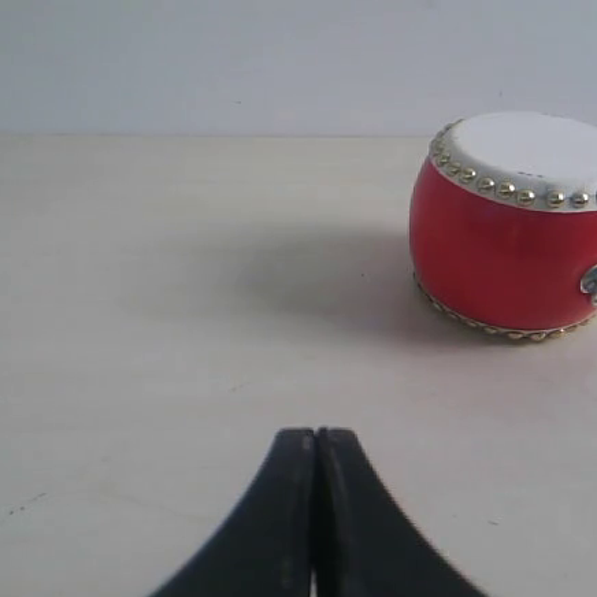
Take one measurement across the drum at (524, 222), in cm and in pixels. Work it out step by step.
True span: about 13.6 cm
Edge pixels: (488, 332), (560, 116)
Span in pixels = sqrt((560 - 488)^2 + (332 - 116)^2) = 228 px
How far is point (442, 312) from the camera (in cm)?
43.3
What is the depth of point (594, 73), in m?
0.619
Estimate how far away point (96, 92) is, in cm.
62.6
